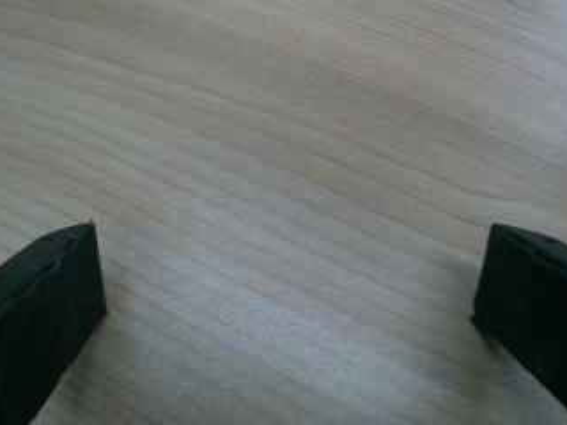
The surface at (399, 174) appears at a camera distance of 11.7 cm.
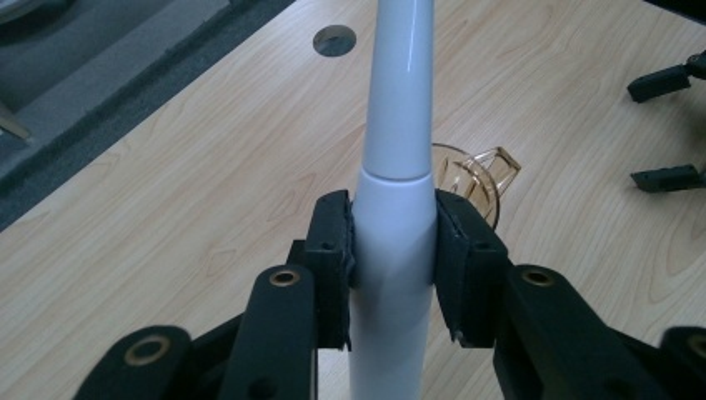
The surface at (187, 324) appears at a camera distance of 29.4 cm.
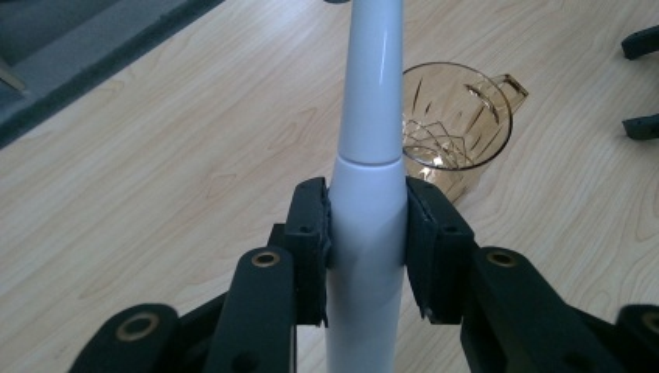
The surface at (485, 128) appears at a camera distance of 22.9 cm.
